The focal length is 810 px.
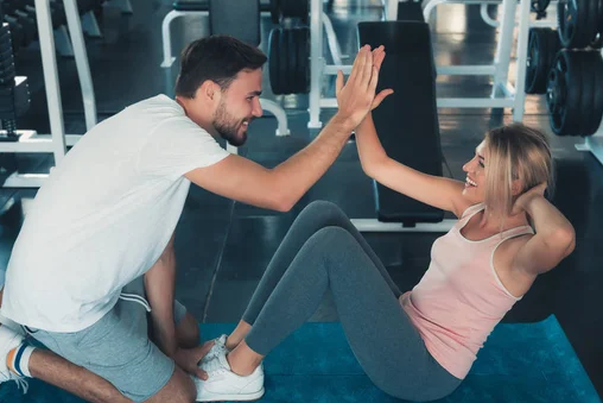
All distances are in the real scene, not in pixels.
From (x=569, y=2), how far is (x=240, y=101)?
262 cm

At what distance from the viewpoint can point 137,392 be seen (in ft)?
6.39

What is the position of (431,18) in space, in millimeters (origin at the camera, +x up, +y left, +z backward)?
(1615, -1148, -7212)

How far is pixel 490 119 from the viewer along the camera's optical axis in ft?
15.1

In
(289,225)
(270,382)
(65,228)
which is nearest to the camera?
(65,228)

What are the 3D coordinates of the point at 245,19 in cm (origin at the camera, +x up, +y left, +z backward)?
(83, 26, -374)

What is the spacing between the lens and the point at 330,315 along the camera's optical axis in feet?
8.65

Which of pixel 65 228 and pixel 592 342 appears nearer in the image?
pixel 65 228

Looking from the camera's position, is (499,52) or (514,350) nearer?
(514,350)

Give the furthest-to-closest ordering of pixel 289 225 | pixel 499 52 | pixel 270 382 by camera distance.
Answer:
1. pixel 499 52
2. pixel 289 225
3. pixel 270 382

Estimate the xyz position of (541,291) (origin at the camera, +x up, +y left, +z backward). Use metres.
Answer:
(-0.31, -0.83, -2.81)

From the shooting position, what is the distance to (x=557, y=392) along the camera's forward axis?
217 centimetres

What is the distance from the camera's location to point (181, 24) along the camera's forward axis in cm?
676

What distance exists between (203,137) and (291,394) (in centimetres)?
78

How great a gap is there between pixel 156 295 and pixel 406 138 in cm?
155

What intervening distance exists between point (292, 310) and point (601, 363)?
1.11m

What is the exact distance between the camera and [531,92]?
14.6 feet

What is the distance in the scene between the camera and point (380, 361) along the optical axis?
1.86 metres

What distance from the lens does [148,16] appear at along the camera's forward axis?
23.1ft

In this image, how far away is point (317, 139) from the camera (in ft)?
6.11

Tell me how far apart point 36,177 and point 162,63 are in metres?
2.08

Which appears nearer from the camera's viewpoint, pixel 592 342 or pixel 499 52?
pixel 592 342

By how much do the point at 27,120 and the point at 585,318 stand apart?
3.13 meters
